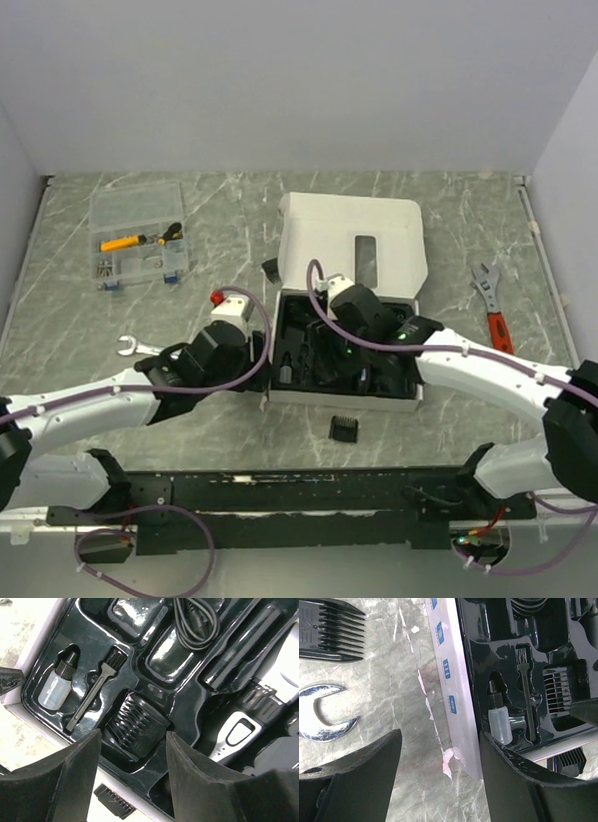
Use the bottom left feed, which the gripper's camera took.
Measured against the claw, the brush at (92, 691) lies left.
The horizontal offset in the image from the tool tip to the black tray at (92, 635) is 3.1 centimetres to the left.
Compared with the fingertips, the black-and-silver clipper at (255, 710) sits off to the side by 8.9 centimetres to the right.
